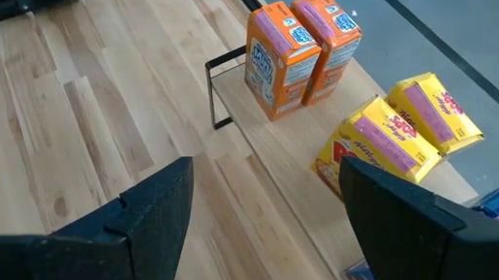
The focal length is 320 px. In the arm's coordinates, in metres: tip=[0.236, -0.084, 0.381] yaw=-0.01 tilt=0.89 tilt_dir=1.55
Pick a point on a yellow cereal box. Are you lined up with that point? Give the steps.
Yellow cereal box: at (421, 99)
Spot straight below the gripper: (246, 266)
Error right in the image ~ 0.147 m
Error up in the image ~ 0.110 m
Image right, in the arm's axes = (cos(yaw), sin(yaw)) = (cos(-0.01), sin(-0.01)) = (1.000, -0.010)
Image up, in the arm's axes = (-sin(yaw), cos(yaw)) = (0.010, 1.000)
Move = error right * image right + error up * image up = 0.147 * (1.000, -0.010) + 0.110 * (0.010, 1.000) = (0.148, 0.109) m
Target = tip + move = (0.236, -0.084) + (0.148, 0.109) = (0.384, 0.025) m
Length of the move = sqrt(0.148**2 + 0.109**2) = 0.184 m
Lined up (within 0.02 m)? 0.184 >= 0.02, so no
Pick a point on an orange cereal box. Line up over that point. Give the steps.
Orange cereal box: at (283, 46)
Spot straight below the gripper: (246, 266)
Error right in the image ~ 0.030 m
Error up in the image ~ 0.165 m
Image right, in the arm's axes = (cos(yaw), sin(yaw)) = (cos(-0.01), sin(-0.01)) = (1.000, -0.010)
Image up, in the arm's axes = (-sin(yaw), cos(yaw)) = (0.010, 1.000)
Move = error right * image right + error up * image up = 0.030 * (1.000, -0.010) + 0.165 * (0.010, 1.000) = (0.032, 0.165) m
Target = tip + move = (0.236, -0.084) + (0.032, 0.165) = (0.268, 0.081) m
Length of the move = sqrt(0.032**2 + 0.165**2) = 0.168 m
Lined up before the move (within 0.02 m)? 0.168 >= 0.02, so no
